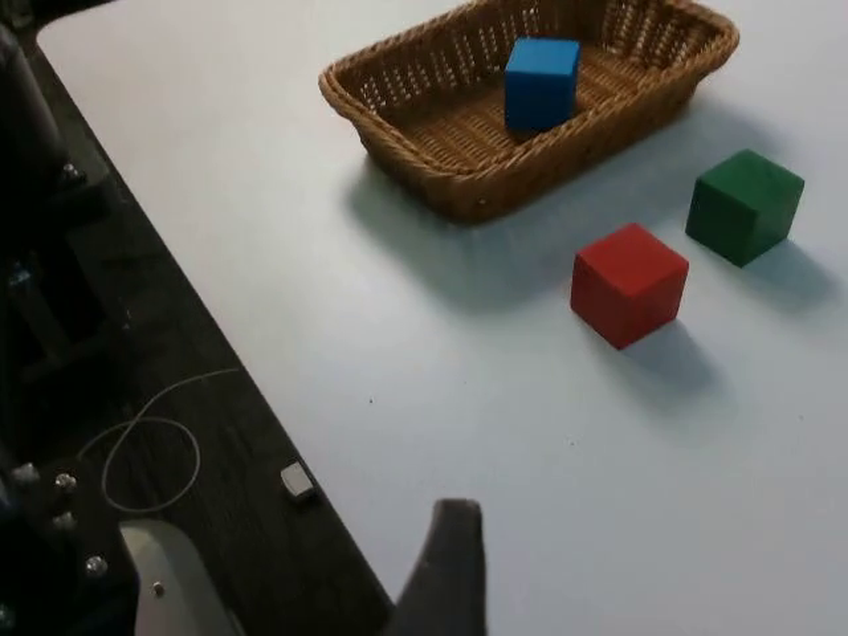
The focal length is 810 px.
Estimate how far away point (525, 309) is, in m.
0.54
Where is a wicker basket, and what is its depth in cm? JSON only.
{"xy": [419, 93], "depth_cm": 68.4}
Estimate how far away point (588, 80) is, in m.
0.70
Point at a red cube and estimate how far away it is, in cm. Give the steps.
Position in the image: (628, 281)
Edge pixels: (578, 313), (677, 255)
Apparent size = √((677 − 578)² + (313 − 255)²) = 115 px
Actual size ≈ 7.1 cm
Distance = focal length × actual size ÷ apparent size = 810 × 7.1 ÷ 115 = 50.0 cm
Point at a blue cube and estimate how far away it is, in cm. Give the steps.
Position in the image: (539, 80)
Edge pixels: (505, 84), (575, 84)
Apparent size = 575 − 505 = 70 px
Actual size ≈ 5.3 cm
Distance = focal length × actual size ÷ apparent size = 810 × 5.3 ÷ 70 = 61.3 cm
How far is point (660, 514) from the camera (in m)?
0.43
